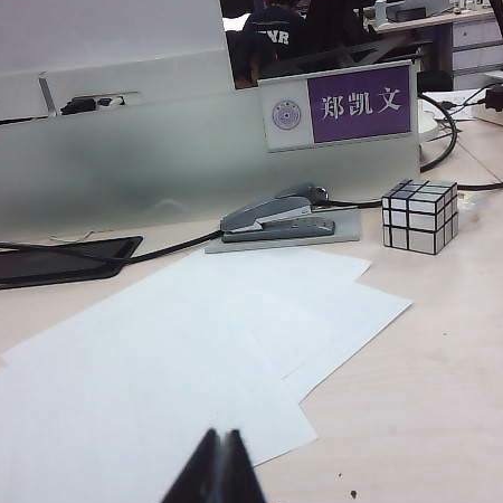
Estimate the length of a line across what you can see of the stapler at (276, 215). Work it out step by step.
Real span ≈ 5.1 cm
Endpoints: (275, 195), (279, 238)
Span in the image = √((279 - 275)² + (238 - 195)²) = 43 px
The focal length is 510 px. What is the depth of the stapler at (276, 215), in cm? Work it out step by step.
Depth = focal length · real span / span in the image = 510 · 5.1 / 43 = 60.5 cm
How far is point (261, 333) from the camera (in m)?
0.431
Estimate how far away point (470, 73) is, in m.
3.722
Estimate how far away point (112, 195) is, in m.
0.708
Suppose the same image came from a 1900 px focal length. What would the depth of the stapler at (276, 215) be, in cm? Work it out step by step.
Depth = focal length · real span / span in the image = 1900 · 5.1 / 43 = 225.3 cm
